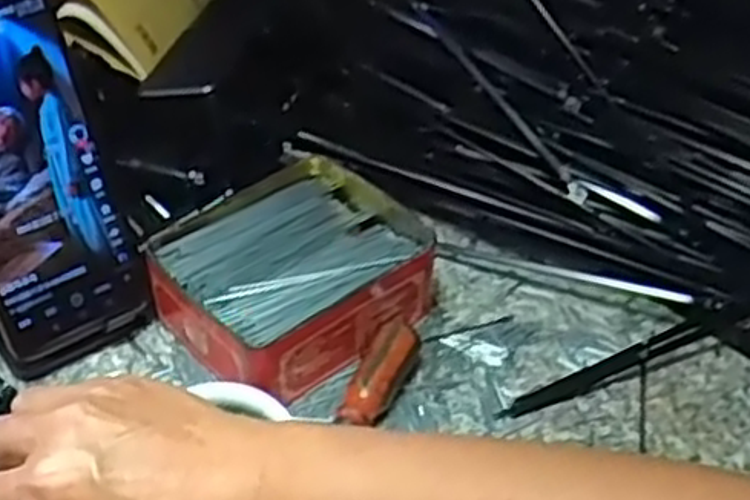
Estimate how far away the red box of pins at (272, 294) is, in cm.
50.0
